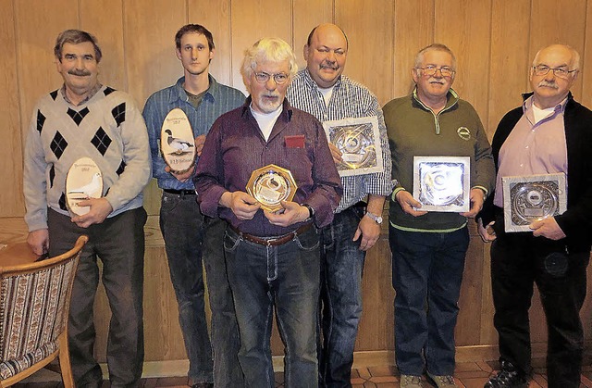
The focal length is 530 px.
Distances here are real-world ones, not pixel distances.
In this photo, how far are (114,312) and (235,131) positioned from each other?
120 centimetres

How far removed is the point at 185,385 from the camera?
2.93 m

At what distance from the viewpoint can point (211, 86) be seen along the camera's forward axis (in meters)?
2.64

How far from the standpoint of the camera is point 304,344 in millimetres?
2076

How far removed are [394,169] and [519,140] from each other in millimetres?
612

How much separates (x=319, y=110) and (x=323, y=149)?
39cm

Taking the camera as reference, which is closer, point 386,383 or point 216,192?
point 216,192

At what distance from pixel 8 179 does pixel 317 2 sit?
6.38 ft

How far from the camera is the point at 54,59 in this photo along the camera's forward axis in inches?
111

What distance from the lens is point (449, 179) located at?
2.52m

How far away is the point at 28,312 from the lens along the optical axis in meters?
1.96

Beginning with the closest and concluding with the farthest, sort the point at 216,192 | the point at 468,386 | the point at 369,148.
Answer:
the point at 216,192 < the point at 369,148 < the point at 468,386

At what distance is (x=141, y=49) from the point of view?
9.34ft

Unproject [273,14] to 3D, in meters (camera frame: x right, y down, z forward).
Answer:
(-0.12, -0.99, 2.90)

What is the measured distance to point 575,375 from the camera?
8.32 feet

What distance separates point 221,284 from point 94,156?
2.76 feet

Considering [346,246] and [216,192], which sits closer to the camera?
[216,192]

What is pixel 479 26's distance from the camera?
3.02m

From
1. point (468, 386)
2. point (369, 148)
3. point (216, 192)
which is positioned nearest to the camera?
point (216, 192)

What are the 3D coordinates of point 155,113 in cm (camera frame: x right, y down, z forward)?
(-70, -40, 263)

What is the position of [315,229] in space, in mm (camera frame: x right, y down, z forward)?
(81, 143, 2146)

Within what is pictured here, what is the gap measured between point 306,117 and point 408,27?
49.0 inches
